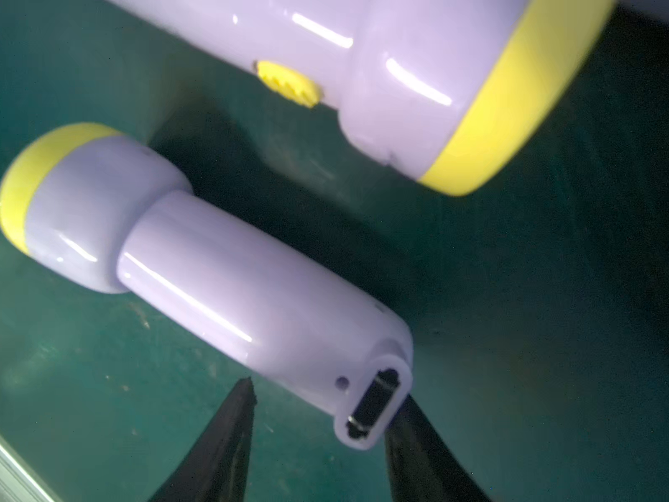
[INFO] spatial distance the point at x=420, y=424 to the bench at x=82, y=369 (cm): 18.9
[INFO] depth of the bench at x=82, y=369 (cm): 15.3
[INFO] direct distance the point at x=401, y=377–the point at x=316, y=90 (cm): 6.7
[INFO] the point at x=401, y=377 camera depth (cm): 7.1
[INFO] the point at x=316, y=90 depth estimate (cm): 6.4
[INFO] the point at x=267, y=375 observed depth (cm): 7.4
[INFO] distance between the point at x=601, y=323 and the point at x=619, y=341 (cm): 0.8
